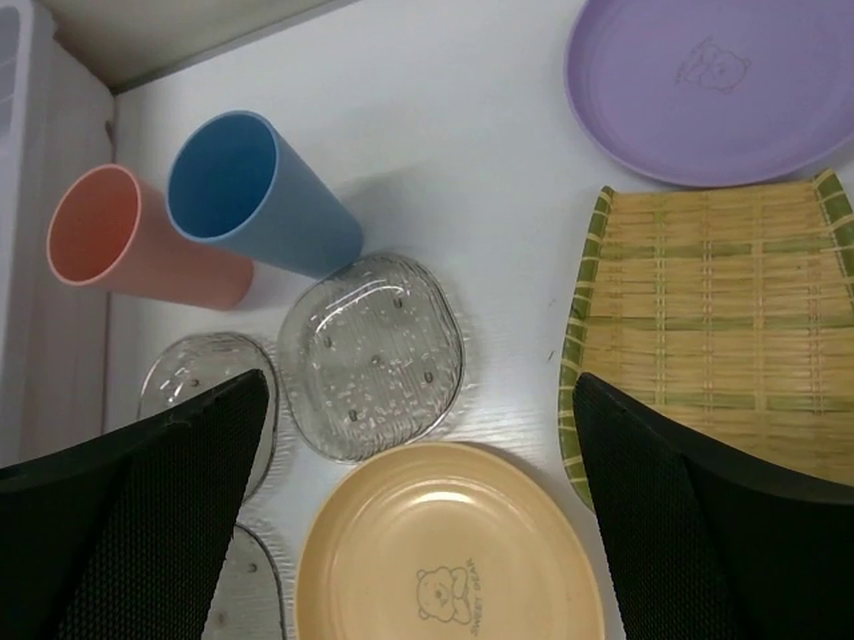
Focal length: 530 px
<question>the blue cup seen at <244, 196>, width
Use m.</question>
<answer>approximately 0.076 m</answer>
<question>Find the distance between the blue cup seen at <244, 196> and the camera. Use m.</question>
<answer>approximately 0.380 m</answer>
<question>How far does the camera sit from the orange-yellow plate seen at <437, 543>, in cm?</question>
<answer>approximately 34.2 cm</answer>
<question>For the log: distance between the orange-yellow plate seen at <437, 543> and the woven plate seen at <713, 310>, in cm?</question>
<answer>approximately 22.7 cm</answer>
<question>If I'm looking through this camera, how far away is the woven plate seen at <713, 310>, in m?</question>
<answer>approximately 0.309 m</answer>
